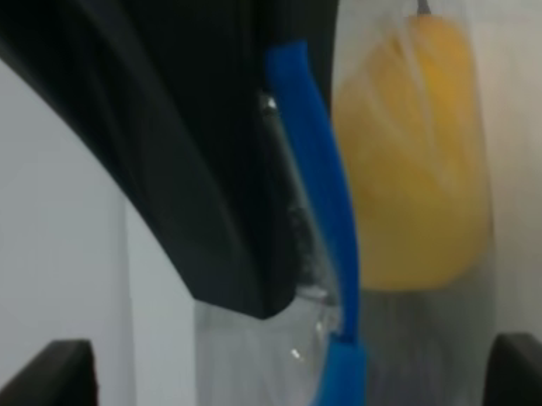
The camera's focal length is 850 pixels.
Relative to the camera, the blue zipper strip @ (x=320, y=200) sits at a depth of 12 centimetres.
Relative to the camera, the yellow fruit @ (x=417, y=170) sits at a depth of 24 centimetres.
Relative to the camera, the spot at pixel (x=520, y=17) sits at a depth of 25 centimetres.
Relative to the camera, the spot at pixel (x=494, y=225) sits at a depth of 26 centimetres.
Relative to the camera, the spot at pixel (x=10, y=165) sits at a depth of 51 centimetres.
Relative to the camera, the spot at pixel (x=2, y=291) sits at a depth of 51 centimetres.
